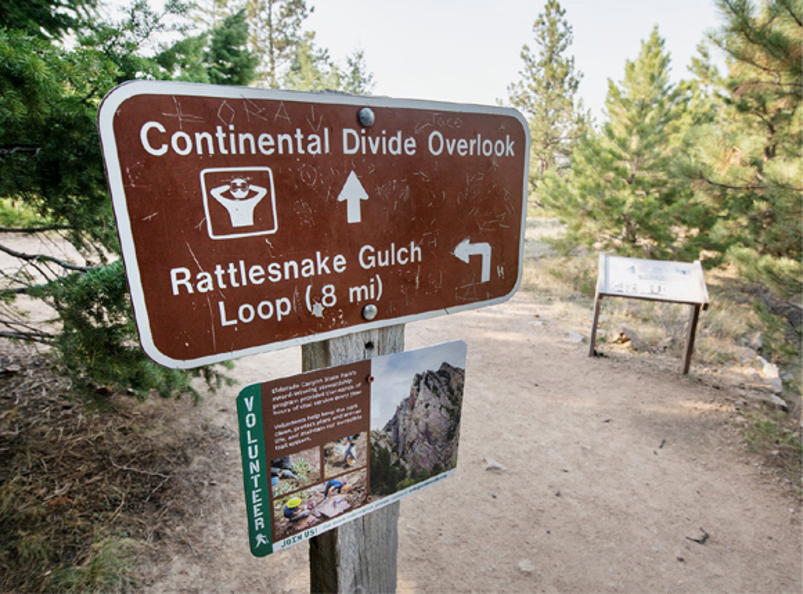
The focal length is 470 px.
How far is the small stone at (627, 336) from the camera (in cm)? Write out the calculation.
Opposite edges: (612, 333), (639, 339)
Actual size ≈ 36.8 cm
Size in the image = √((639 − 612)² + (339 − 333)²) = 28 px
Distance from the camera = focal length × actual size ÷ size in the image = 470 × 36.8 ÷ 28 = 617.7 cm
